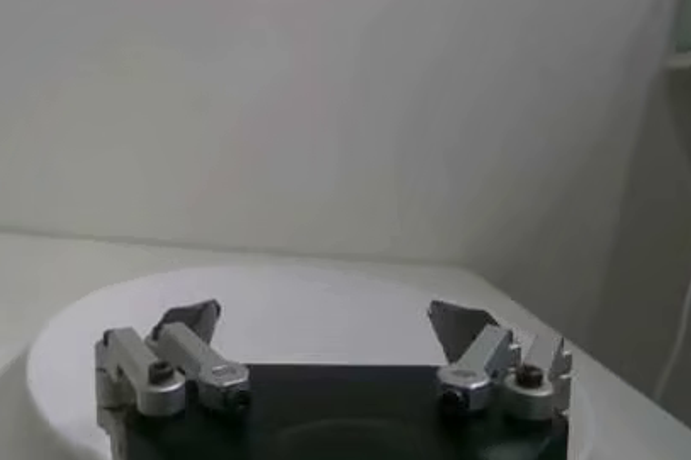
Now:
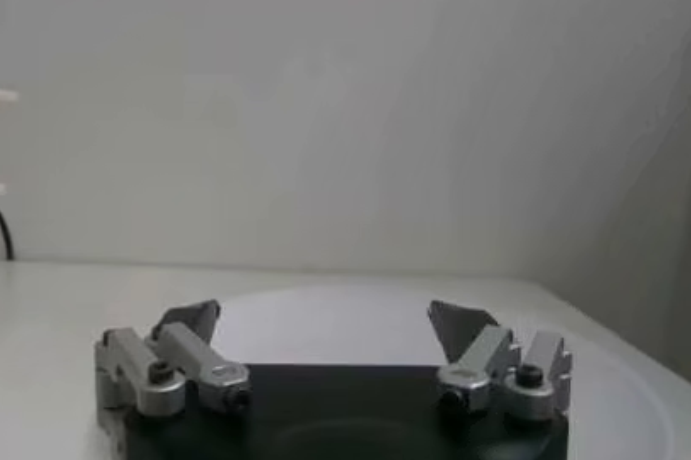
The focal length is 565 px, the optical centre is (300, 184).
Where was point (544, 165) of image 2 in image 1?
[487, 153]
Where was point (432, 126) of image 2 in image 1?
[378, 107]
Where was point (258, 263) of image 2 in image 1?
[192, 240]
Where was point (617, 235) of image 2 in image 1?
[553, 226]
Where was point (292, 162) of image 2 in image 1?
[233, 136]
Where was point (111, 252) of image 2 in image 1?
[33, 221]
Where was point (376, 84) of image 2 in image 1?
[323, 60]
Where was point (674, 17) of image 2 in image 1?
[621, 14]
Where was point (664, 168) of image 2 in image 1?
[602, 163]
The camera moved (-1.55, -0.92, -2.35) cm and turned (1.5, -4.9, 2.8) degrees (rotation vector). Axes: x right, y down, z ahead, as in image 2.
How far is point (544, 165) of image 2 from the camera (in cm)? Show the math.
In image 1: (487, 153)
Lens distortion: small
Corrected for the turn = (487, 153) rotated by (-1.5, 4.9, -2.8) degrees = (541, 156)
Disparity in y = 156 − 165 = -9 px, too small to triangulate
Depth ≈ 69.7 cm
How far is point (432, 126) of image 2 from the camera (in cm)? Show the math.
In image 1: (378, 107)
Lens distortion: small
Corrected for the turn = (378, 107) rotated by (-1.5, 4.9, -2.8) degrees = (424, 116)
Disparity in y = 116 − 126 = -10 px
Pixels from centre = 116 − 184 = -68 px
Depth = (focal length × move down − pixels from centre × move ahead) ÷ disparity = (565 × (-0.92) − (-68) × (-2.35)) ÷ (-10) = (-519.8 − 159.8) ÷ (-10) = -679.6 ÷ (-10) = 68.0 cm
